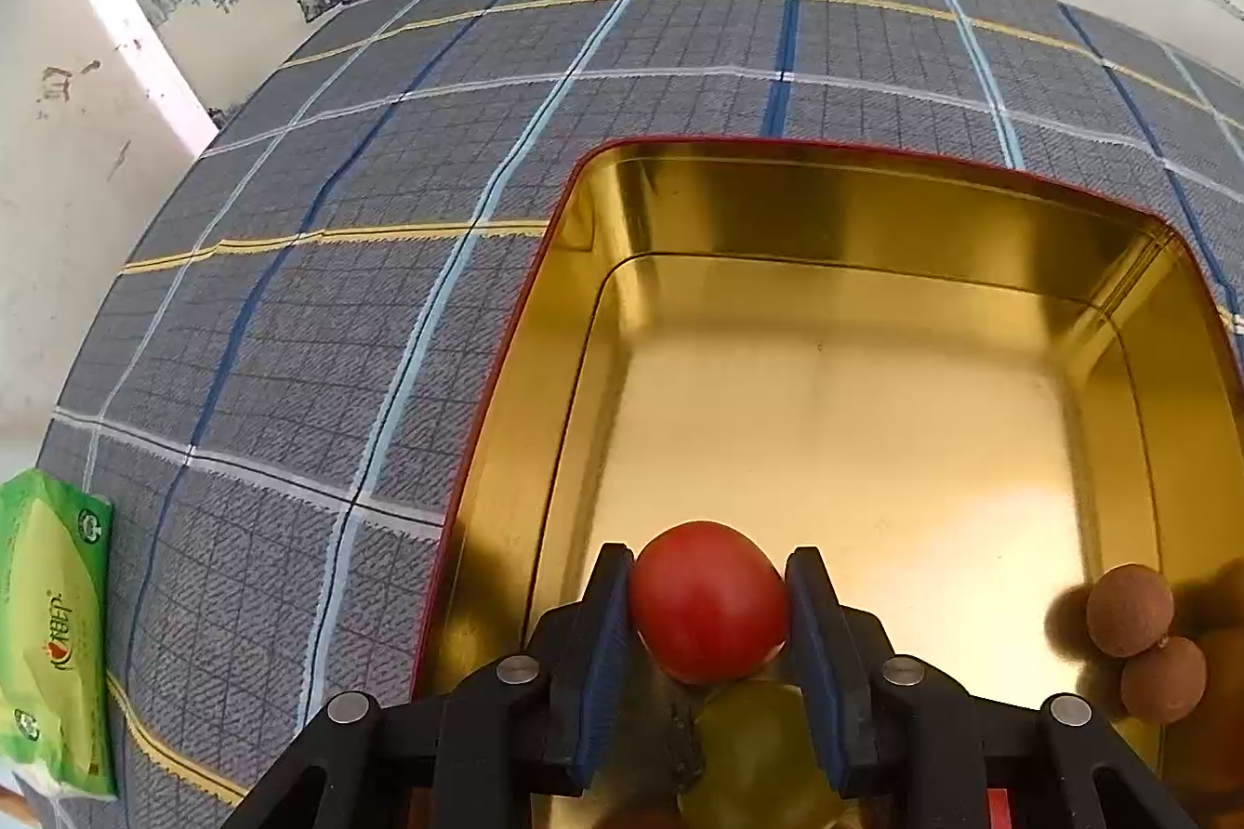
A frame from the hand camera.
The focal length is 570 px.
Prompt: Is it false that the gold tin at 892,203 sits right of the photo's centre?
Response: No

Prompt: In pixel coordinates where y counts downward from the top row, which of the green tomato at 761,779 or the red tomato at 708,602 has the larger y value?
Response: The green tomato

Prompt: Moving sideways, through which edge could the gold tin at 892,203 leave the frame after the shorter trip: left or right?
Response: Right

